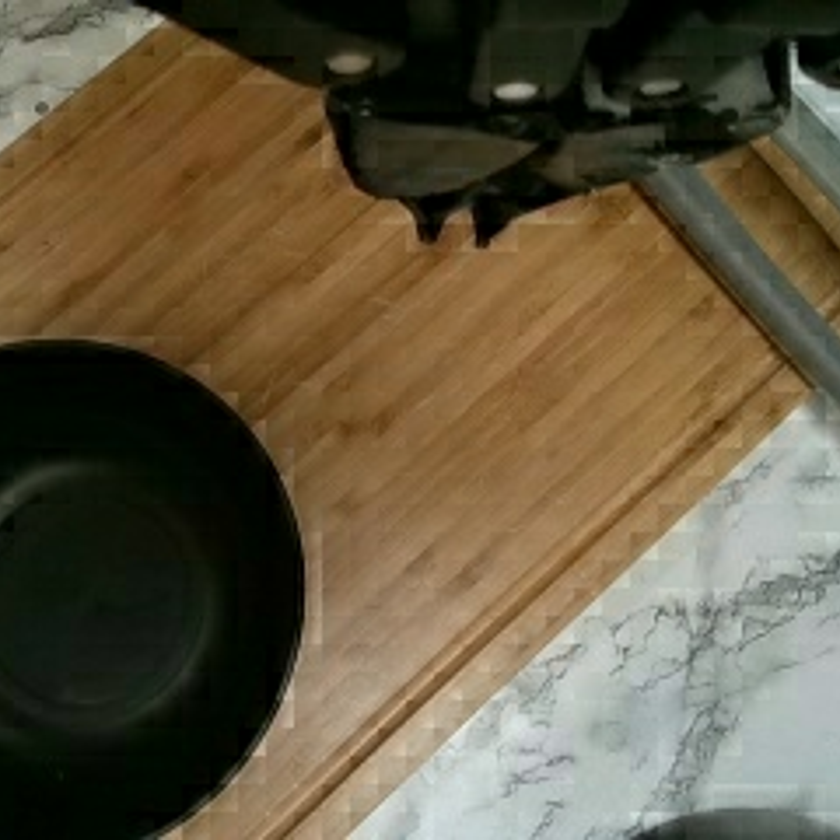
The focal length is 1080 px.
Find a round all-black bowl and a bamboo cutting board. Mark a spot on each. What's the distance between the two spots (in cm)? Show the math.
Round all-black bowl: pixel (43, 593), depth: about 41.3 cm
Bamboo cutting board: pixel (488, 404), depth: about 42.2 cm
Gap in the image plane: about 18.6 cm
Depth gap = 42.2 - 41.3 = 0.9 cm
Straight-line distance = sqrt(gap in the image plane^2 + depth gap^2) = sqrt(18.6^2 + 0.9^2) = 18.6 cm
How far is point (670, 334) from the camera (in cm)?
42.7
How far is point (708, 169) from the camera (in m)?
0.44
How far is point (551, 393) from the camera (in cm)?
42.3
